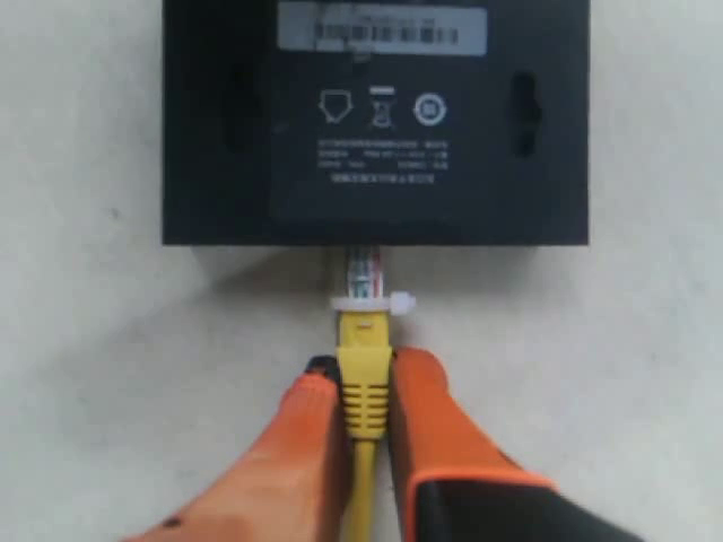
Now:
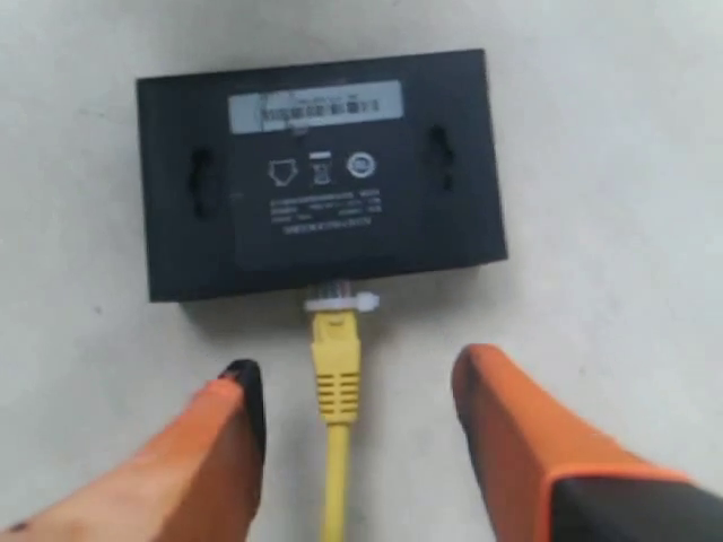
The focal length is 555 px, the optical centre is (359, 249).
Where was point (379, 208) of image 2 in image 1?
[445, 165]
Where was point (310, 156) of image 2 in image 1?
[370, 90]
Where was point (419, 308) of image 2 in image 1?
[460, 283]
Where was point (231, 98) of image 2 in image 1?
[281, 4]
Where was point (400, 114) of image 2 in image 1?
[482, 52]
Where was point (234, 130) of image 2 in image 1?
[281, 44]
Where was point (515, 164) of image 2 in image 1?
[589, 130]
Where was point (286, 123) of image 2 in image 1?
[345, 44]
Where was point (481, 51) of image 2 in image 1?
out of view
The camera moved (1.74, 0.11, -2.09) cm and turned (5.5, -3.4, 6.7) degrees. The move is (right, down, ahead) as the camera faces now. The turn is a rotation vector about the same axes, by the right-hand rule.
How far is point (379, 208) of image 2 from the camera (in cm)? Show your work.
Match in image 1: (445, 165)
Lens distortion: small
Without the rotation = (445, 165) rotated by (-5.5, 3.4, -6.7) degrees = (471, 207)
Parallax in x = 471 - 379 = 92 px
Pixels from centre = 471 - 359 = 112 px
Depth = (focal length × move right - pixels from centre × move ahead) / parallax = (555 × 1.74 - 112 × (-2.09)) / 92 = (965.7 - (-234.08)) / 92 = 1199.78 / 92 = 13.0 cm
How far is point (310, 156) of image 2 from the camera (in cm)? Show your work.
Match in image 1: (370, 90)
Lens distortion: small
Without the rotation = (370, 90) rotated by (-5.5, 3.4, -6.7) degrees = (387, 144)
Parallax in x = 387 - 310 = 77 px
Pixels from centre = 387 - 359 = 28 px
Depth = (focal length × move right - pixels from centre × move ahead) / parallax = (555 × 1.74 - 28 × (-2.09)) / 77 = (965.7 - (-58.52)) / 77 = 1024.22 / 77 = 13.3 cm
